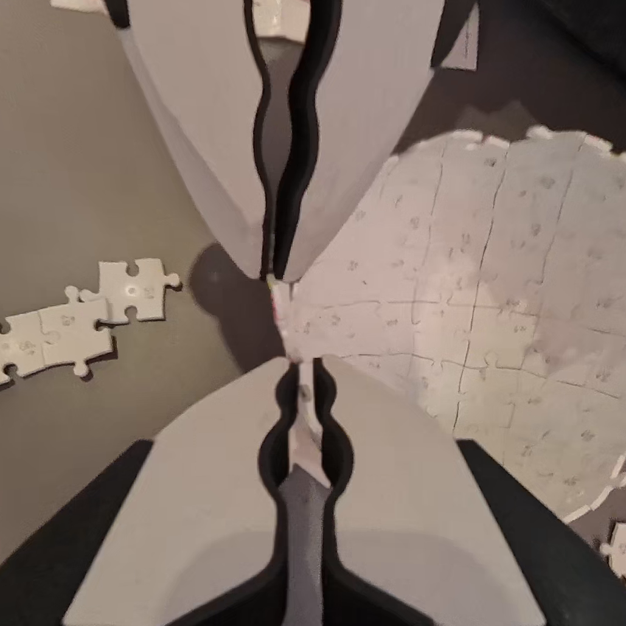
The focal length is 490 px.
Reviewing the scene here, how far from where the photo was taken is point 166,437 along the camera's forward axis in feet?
0.304

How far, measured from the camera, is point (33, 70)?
24.3 cm

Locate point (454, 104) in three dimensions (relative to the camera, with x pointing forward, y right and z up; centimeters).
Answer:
(28.1, 7.4, 10.4)

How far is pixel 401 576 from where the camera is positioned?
0.064 meters

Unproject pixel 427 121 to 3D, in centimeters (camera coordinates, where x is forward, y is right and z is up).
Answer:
(27.5, 5.9, 9.3)

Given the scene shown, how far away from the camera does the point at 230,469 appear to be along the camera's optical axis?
8.4 centimetres

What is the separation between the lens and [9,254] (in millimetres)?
217

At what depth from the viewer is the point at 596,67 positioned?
305mm

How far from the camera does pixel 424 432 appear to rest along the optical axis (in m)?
0.095

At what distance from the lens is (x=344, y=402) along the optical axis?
0.342 ft

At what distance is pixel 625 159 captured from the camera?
15.0cm
